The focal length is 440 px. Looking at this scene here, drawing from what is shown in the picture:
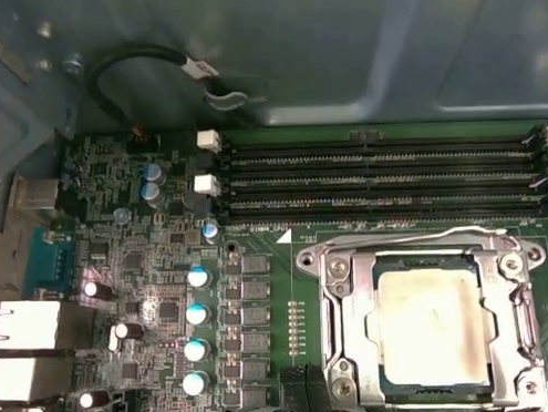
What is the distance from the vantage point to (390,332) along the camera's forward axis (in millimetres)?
167

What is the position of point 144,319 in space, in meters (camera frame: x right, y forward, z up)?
(-0.054, 0.182, -0.047)

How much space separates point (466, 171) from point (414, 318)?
0.227 feet

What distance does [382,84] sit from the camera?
0.585 feet

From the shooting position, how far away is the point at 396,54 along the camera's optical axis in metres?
0.160

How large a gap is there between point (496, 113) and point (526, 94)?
15 mm

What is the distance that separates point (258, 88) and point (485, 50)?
0.282 feet

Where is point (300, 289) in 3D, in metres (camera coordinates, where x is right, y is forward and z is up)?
(0.011, 0.181, -0.035)

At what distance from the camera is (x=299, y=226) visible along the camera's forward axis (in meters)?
0.190

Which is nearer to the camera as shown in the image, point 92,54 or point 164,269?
point 92,54

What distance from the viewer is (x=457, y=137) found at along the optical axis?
19.5 cm

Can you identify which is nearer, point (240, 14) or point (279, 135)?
point (240, 14)

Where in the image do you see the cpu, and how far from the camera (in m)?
[433, 329], 0.166 m

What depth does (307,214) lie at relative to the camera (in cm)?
19.1

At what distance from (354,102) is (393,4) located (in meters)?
0.059

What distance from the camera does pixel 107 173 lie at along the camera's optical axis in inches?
7.99

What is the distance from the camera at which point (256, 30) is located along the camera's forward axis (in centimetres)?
14.9

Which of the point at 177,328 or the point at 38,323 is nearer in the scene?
the point at 38,323
